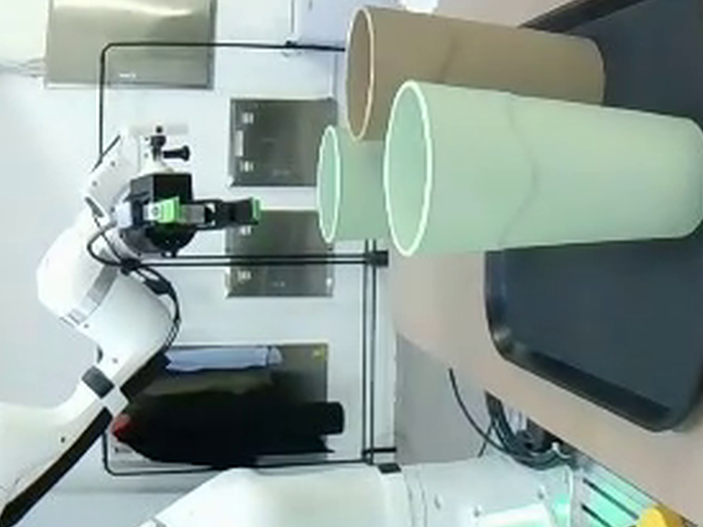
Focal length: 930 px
The z-distance from the camera to the spot at (489,438) is 107 cm.
The z-distance from the camera to the spot at (98,47) is 420 cm.
The z-distance from the camera to the spot at (446,60) is 55 cm.
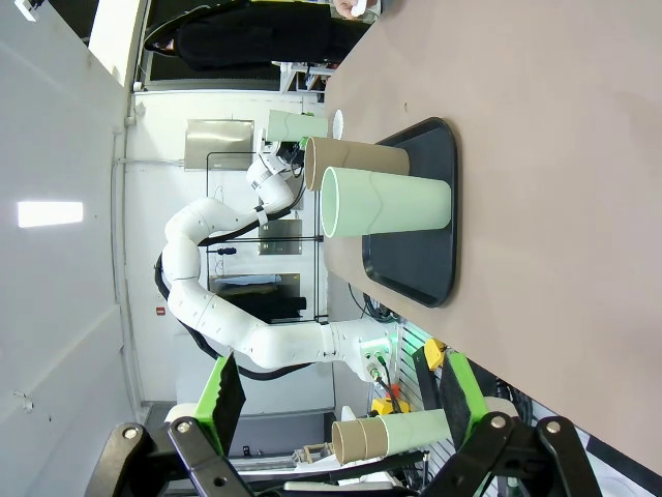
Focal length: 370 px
The z-distance from the camera to the spot at (569,125) is 27 cm.
The z-distance from the camera to the spot at (441,421) is 70 cm.
The z-distance from the camera to the spot at (167,215) is 401 cm.
